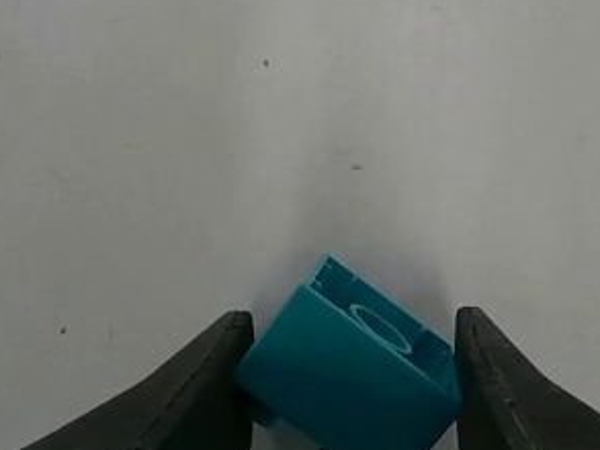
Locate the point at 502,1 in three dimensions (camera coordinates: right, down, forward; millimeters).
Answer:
(45, -50, 176)

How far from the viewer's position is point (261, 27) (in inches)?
6.70

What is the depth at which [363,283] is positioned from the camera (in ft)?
0.471

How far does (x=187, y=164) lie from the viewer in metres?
0.163

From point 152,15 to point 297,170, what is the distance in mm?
44

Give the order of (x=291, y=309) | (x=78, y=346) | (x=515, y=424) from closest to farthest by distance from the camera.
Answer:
(x=515, y=424), (x=291, y=309), (x=78, y=346)

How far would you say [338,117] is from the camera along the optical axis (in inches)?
6.58

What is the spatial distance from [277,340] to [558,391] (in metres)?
0.044

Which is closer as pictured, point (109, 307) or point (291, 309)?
point (291, 309)

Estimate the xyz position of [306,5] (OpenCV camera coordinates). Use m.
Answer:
(0.002, -0.047, 0.172)

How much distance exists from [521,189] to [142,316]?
0.080 metres

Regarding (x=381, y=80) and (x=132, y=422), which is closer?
(x=132, y=422)

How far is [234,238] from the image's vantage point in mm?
160

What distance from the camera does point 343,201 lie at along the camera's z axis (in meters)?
0.163

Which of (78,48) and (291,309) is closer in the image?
(291,309)

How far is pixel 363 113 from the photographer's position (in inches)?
6.60

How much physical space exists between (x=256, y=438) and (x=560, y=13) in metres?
0.112

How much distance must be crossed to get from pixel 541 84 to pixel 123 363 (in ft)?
0.339

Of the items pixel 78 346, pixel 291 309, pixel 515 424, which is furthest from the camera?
pixel 78 346

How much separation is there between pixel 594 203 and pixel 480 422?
0.091 metres

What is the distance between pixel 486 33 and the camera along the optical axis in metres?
0.174

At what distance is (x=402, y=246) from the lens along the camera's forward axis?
16.2cm

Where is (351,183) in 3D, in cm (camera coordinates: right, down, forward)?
(1.1, -0.9, 16.4)
